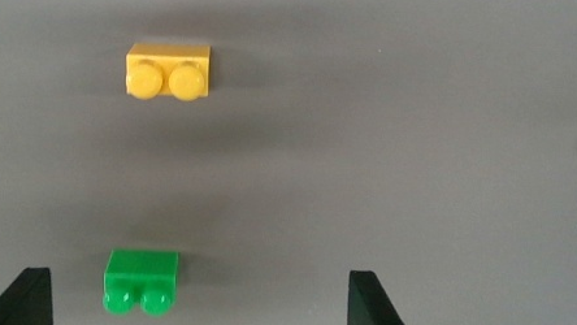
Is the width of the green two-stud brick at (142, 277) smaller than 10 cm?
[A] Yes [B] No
[A] Yes
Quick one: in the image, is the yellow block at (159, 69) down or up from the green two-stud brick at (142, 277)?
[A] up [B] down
[A] up
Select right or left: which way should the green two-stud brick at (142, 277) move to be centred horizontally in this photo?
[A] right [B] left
[A] right
